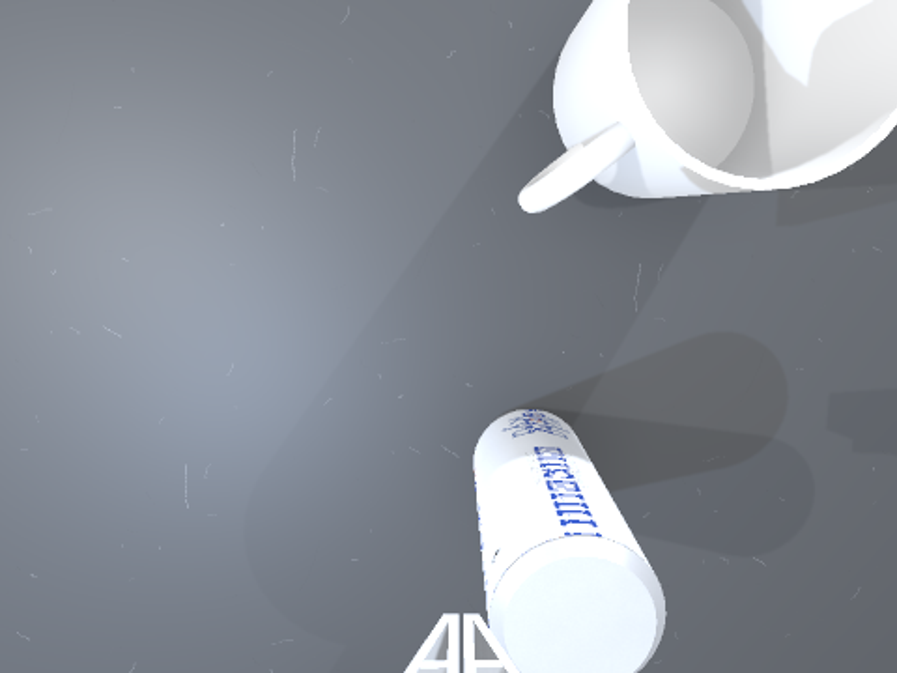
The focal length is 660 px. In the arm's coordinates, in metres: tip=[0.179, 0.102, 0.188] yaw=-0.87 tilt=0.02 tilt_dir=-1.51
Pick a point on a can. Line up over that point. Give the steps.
Can: at (559, 554)
Going straight down, the gripper lands at: (453, 372)
Error right in the picture ≈ 0.030 m
Error up in the picture ≈ -0.022 m
Picture right, in the arm's axes = (cos(yaw), sin(yaw)) = (cos(-0.87), sin(-0.87)) = (0.645, -0.764)
Picture up, in the arm's axes = (-sin(yaw), cos(yaw)) = (0.764, 0.645)
Move = error right · picture right + error up · picture up = 0.030 · (0.645, -0.764) + (-0.022) · (0.764, 0.645) = (0.003, -0.037) m
Target = tip + move = (0.179, 0.102) + (0.003, -0.037) = (0.182, 0.065) m
Length of the move = √(0.003² + (-0.037)²) = 0.037 m
Lined up to begin with (within 0.02 m)? 0.037 ≥ 0.02, so no
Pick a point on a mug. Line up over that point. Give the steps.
Mug: at (729, 92)
Going straight down, the gripper lands at: (453, 372)
Error right in the picture ≈ 0.123 m
Error up in the picture ≈ 0.127 m
Picture right, in the arm's axes = (cos(yaw), sin(yaw)) = (cos(-0.87), sin(-0.87)) = (0.645, -0.764)
Picture up, in the arm's axes = (-sin(yaw), cos(yaw)) = (0.764, 0.645)
Move = error right · picture right + error up · picture up = 0.123 · (0.645, -0.764) + 0.127 · (0.764, 0.645) = (0.176, -0.012) m
Target = tip + move = (0.179, 0.102) + (0.176, -0.012) = (0.355, 0.090) m
Length of the move = √(0.176² + (-0.012)²) = 0.176 m
Lined up to begin with (within 0.02 m)? 0.176 ≥ 0.02, so no
